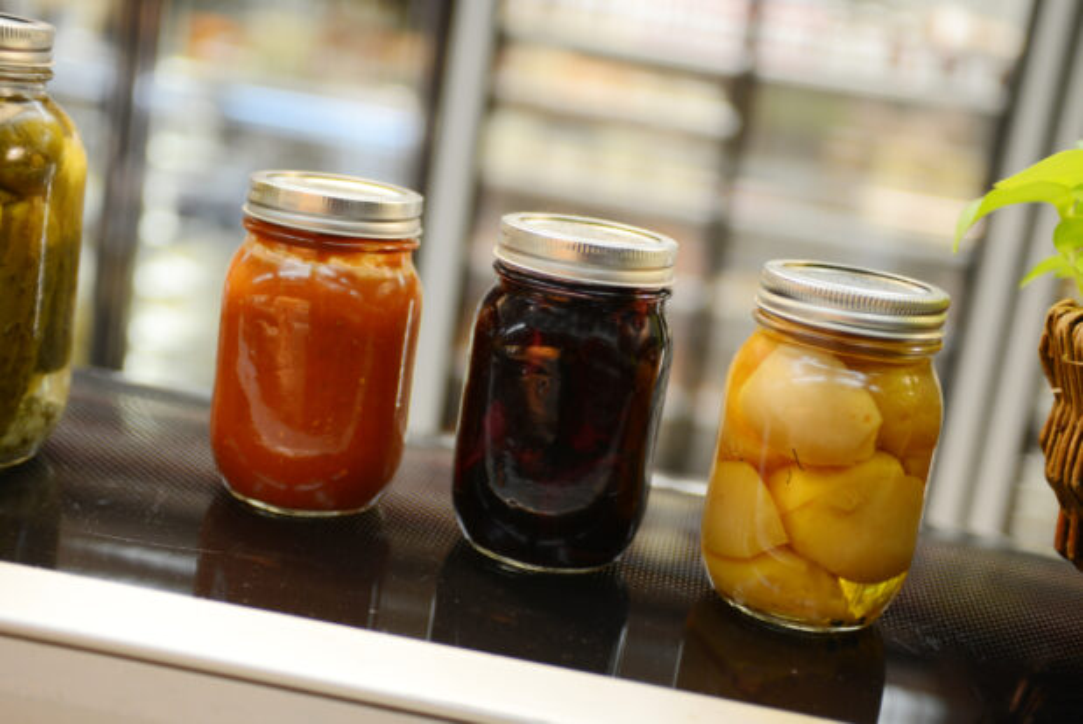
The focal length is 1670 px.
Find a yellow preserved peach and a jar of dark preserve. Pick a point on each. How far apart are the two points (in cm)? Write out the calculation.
Yellow preserved peach: at (852, 516), depth ≈ 61.8 cm
Jar of dark preserve: at (563, 393), depth ≈ 63.5 cm
Gap in the image plane ≈ 11.6 cm
Depth gap = 63.5 - 61.8 = 1.7 cm
Total distance = √(gap in the image plane² + depth gap²) = √(11.6² + 1.7²) = 11.7 cm
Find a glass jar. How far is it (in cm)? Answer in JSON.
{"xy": [824, 447], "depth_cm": 61.2}
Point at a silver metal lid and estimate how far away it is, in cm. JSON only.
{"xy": [852, 300], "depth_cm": 60.8}
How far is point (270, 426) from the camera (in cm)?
66.5
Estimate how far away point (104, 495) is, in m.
0.676
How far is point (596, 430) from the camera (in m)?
0.642
